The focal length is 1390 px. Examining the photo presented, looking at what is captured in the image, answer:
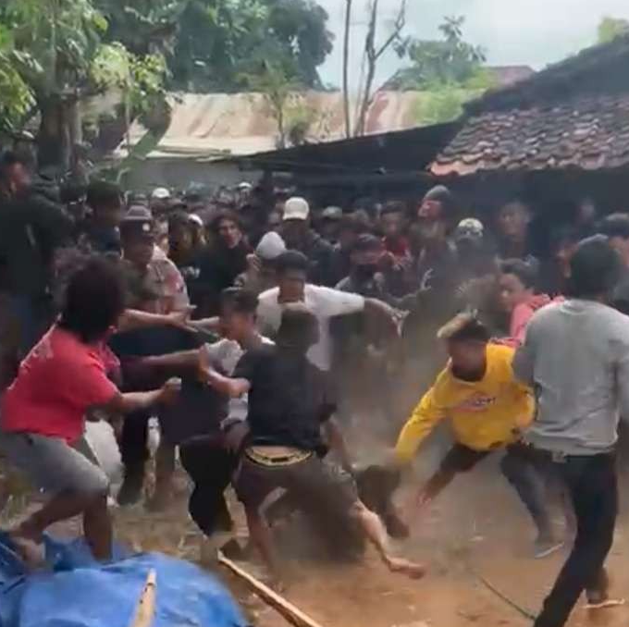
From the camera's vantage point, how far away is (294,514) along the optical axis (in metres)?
7.92

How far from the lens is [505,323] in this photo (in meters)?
8.46

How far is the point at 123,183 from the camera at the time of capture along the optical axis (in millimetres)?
24908

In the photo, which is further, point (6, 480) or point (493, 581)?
point (6, 480)

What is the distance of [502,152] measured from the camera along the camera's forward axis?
14.1m

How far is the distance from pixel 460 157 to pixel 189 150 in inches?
616

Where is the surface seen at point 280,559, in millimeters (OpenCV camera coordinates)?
(-184, 1343, 7562)

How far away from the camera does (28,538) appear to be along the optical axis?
5.92 m

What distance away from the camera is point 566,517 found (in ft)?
26.1

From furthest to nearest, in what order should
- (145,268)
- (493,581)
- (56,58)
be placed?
1. (56,58)
2. (145,268)
3. (493,581)

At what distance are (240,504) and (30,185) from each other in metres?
2.59

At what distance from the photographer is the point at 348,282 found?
9.94m

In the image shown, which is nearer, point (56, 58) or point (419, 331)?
point (419, 331)

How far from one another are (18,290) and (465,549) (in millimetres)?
3350

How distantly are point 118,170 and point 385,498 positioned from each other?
55.3 ft

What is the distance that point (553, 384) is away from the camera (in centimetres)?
598

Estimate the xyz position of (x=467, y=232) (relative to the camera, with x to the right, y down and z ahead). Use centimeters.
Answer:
(105, -56, 953)

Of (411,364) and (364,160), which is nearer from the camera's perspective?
(411,364)

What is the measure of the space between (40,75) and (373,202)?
397 cm

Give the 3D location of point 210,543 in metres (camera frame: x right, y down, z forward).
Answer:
(-0.57, 1.25, 7.58)

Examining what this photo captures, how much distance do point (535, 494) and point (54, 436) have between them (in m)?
2.97

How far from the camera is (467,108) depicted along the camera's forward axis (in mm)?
16121

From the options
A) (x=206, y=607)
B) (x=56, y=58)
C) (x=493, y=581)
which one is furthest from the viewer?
(x=56, y=58)
